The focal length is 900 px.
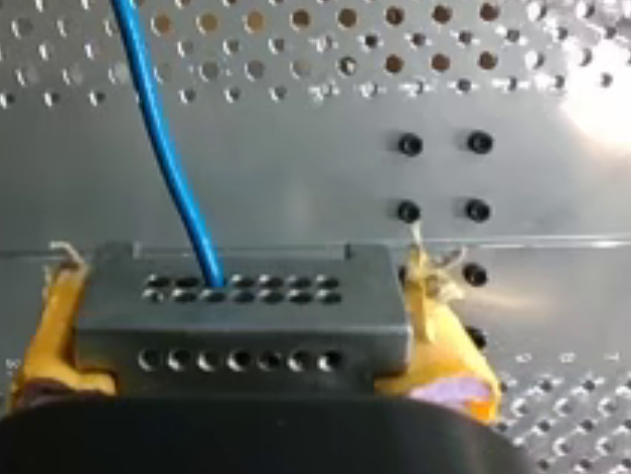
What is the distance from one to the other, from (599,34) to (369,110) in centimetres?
10.1

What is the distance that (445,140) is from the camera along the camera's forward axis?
15.92 inches

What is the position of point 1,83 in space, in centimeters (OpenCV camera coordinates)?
(-13.7, -6.7, 38.7)

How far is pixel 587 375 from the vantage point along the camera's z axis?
43.5cm

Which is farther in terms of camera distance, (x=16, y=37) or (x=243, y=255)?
(x=243, y=255)

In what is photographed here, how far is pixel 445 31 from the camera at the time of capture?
1.290 ft

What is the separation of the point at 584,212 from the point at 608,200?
0.011 metres

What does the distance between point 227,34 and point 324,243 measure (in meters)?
0.102

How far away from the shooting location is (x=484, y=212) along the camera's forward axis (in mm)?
413

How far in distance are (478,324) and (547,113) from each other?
3.94 inches

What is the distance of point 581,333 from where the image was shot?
0.430 meters

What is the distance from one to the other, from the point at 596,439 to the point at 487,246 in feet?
0.362

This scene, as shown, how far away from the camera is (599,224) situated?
41.7cm

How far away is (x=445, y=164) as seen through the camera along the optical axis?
40.7 centimetres

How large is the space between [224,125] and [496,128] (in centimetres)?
11.9

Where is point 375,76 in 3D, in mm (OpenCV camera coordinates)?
(26, -69, 396)

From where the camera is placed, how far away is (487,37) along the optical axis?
0.395 metres

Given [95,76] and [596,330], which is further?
[596,330]

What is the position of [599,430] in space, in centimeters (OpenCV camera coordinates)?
(13.4, 9.2, 44.2)

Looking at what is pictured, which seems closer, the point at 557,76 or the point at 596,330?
the point at 557,76

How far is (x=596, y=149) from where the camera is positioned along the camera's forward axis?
0.409 meters
